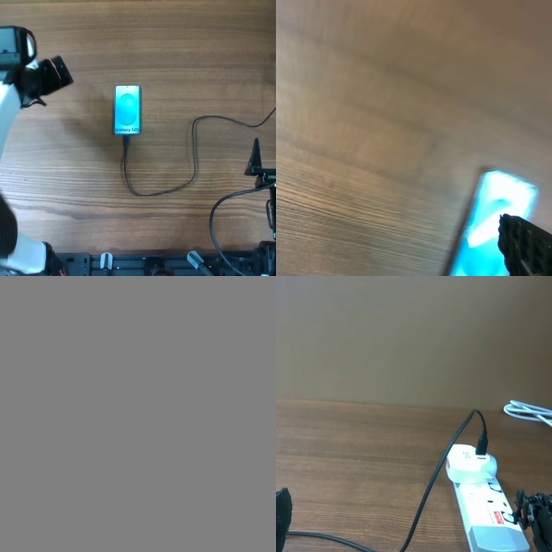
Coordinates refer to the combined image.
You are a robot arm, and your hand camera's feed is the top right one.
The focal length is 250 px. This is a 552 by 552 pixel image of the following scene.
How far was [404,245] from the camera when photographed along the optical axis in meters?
0.253

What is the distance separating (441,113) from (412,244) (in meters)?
0.139

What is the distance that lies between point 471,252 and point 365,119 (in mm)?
185

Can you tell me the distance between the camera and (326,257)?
0.223 m

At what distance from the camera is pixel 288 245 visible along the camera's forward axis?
209mm

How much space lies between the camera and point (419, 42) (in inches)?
10.11

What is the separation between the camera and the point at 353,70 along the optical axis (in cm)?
23.0

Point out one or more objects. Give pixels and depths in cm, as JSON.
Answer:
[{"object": "phone", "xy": [491, 220], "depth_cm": 28.9}]

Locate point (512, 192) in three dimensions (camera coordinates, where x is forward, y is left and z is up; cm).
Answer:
(29.8, -11.2, -6.3)

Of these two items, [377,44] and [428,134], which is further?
[428,134]

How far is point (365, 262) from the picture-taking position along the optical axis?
9.33 inches

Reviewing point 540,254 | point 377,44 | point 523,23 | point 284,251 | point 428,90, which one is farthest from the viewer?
point 523,23

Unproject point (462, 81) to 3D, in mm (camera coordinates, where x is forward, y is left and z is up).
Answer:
(277, -52, 61)

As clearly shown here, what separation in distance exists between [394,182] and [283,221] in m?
0.107

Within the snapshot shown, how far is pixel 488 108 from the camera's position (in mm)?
291

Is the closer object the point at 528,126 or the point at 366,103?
the point at 366,103

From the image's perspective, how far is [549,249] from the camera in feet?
0.249

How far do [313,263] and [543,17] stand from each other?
14.96 inches
